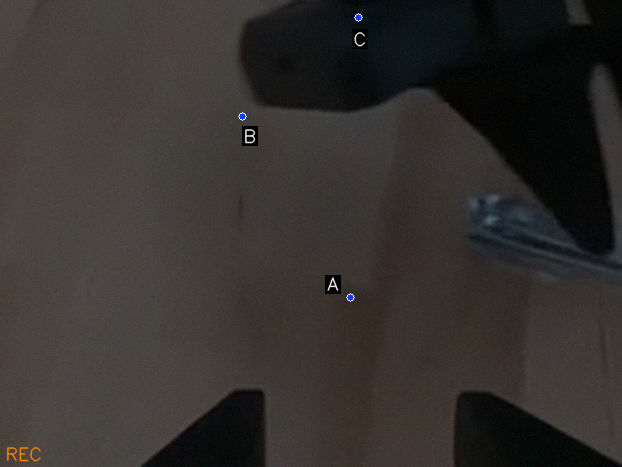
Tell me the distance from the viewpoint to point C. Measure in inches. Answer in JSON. {"answer_in": 6.9}
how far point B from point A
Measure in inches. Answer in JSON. {"answer_in": 2.9}
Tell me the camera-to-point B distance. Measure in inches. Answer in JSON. {"answer_in": 11.6}
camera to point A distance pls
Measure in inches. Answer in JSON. {"answer_in": 10.5}
